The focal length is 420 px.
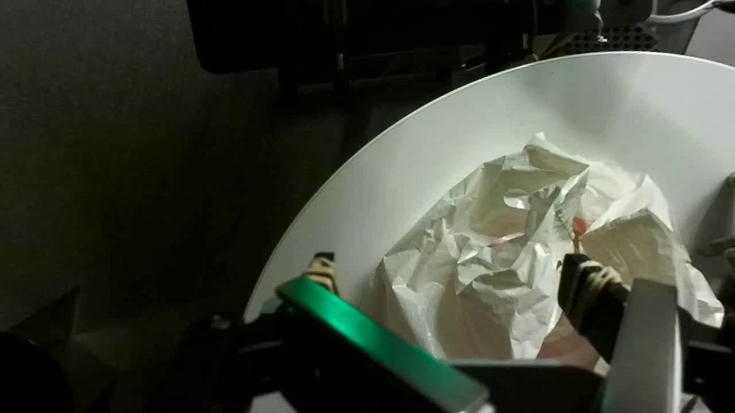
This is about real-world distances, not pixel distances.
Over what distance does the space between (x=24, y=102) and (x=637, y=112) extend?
2033 mm

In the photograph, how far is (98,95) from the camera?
164.1cm

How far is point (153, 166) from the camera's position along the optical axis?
1701mm

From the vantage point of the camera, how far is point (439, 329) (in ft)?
1.412

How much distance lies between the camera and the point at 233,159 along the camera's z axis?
1699 millimetres

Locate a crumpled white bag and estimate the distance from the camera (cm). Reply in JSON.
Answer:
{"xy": [494, 276], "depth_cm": 34.9}

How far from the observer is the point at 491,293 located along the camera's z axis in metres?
0.354

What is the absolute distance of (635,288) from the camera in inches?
4.86

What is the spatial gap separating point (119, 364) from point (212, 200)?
0.887 meters

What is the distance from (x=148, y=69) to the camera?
1.628 metres

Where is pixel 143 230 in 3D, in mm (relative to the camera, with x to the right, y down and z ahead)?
(-943, 93, 1755)

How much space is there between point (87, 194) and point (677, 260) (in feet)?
6.428

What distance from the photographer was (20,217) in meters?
1.724

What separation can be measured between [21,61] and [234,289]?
1193 millimetres

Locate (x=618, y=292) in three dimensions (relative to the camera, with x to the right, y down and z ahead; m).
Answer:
(0.076, 0.026, 0.129)

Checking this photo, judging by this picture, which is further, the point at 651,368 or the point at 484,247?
the point at 484,247

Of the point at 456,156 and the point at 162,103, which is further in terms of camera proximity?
the point at 162,103

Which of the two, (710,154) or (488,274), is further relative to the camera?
(710,154)
